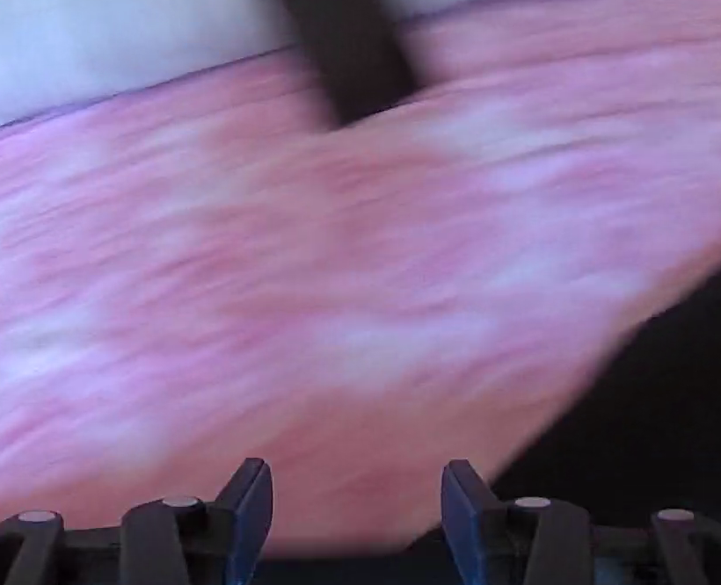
Between the spot at <404, 521> and the spot at <62, 457>, the one more in the foreground is the spot at <404, 521>.
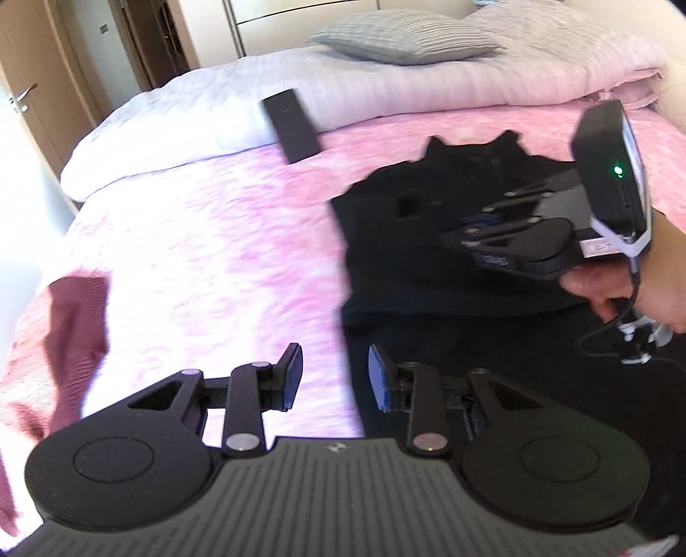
Between the spot at <482, 285> and the spot at <227, 42>, the one more in the foreground is the spot at <482, 285>.
